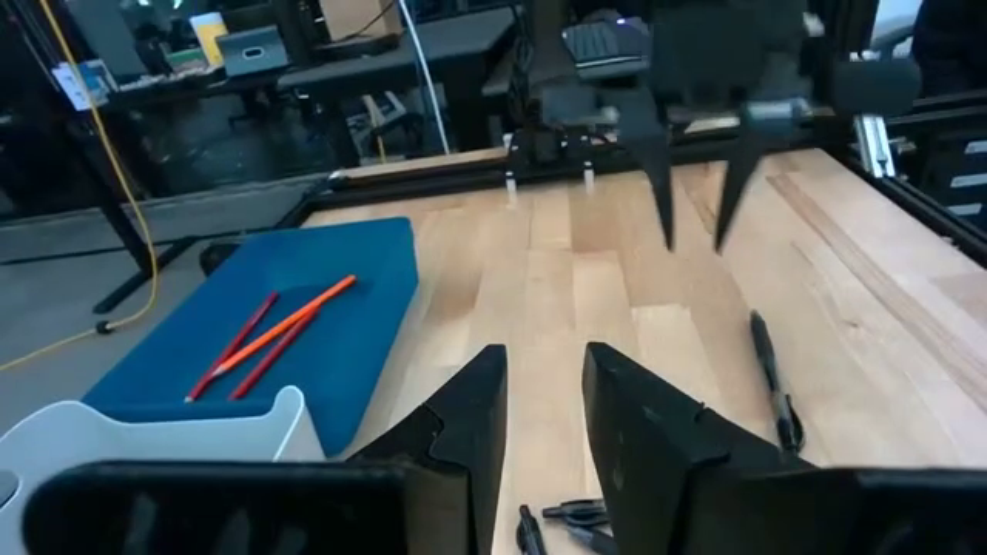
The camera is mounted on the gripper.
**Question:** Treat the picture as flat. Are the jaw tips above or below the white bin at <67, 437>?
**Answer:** above

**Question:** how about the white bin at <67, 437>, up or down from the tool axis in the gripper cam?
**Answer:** down

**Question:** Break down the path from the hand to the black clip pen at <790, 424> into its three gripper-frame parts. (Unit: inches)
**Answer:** 6.5 inches to the right, 5.0 inches down, 6.1 inches forward

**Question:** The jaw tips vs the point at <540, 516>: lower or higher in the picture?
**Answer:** higher

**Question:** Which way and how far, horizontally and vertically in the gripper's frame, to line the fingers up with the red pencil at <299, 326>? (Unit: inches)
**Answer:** 8.0 inches to the left, 5.9 inches down

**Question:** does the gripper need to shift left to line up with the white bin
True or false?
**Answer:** true

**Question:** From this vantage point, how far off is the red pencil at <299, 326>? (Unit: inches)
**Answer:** 19.1 inches

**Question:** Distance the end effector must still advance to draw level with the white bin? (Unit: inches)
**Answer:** 6.7 inches

